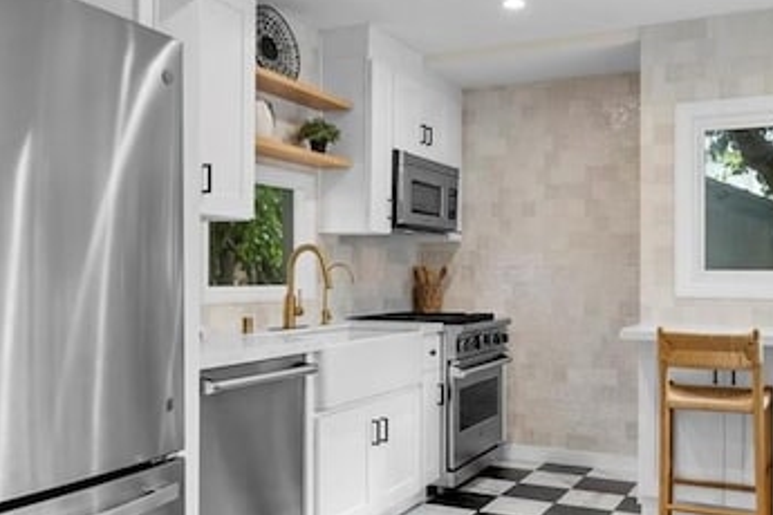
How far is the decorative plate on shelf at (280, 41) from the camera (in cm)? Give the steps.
Opposite edges: (276, 8), (277, 73)
True span ≈ 31.6 cm
Span in the image = √((277 - 276)² + (73 - 8)²) = 65 px
Focal length ≈ 790 px
Distance = focal length · true span / span in the image = 790 · 31.6 / 65 = 384.1 cm
